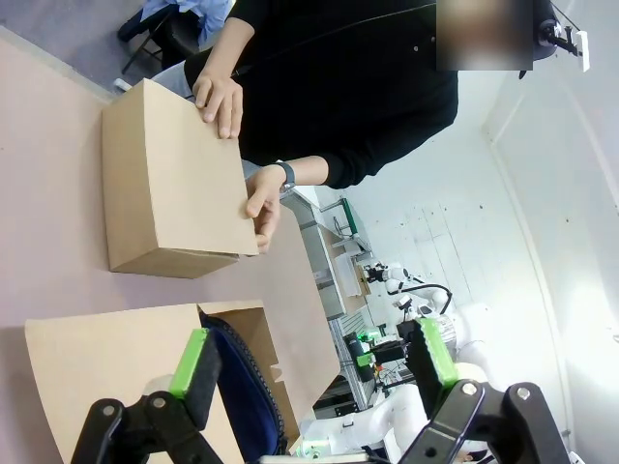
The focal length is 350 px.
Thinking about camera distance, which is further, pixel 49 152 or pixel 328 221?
pixel 328 221

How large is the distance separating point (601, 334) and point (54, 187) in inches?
126.42

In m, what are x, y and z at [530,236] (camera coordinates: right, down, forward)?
(2.130, -0.008, 2.918)

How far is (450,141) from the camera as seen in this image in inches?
130.95

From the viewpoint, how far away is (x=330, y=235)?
220.6cm

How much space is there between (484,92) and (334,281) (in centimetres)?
224.8

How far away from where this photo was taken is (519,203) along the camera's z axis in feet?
9.78

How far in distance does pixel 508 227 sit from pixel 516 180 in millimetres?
470

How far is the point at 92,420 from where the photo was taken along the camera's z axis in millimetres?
76

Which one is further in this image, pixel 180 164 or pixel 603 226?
pixel 603 226

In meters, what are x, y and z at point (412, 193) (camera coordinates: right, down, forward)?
(1.018, -0.428, 3.346)

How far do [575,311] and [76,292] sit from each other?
3.29 m

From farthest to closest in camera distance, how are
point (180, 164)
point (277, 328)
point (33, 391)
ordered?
point (277, 328) → point (180, 164) → point (33, 391)

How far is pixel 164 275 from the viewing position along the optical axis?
45.9cm

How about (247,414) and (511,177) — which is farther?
(511,177)

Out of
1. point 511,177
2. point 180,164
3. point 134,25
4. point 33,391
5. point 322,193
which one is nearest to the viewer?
point 33,391

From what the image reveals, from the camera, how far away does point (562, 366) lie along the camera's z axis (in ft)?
8.54

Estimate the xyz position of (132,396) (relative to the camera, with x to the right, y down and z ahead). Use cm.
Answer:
(-15.3, 13.9, 25.7)

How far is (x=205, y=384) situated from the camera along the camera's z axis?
0.11 meters

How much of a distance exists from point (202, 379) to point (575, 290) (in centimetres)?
318.8

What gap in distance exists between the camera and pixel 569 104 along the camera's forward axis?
1859 mm

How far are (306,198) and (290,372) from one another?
3.544ft

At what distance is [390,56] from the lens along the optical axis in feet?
2.01
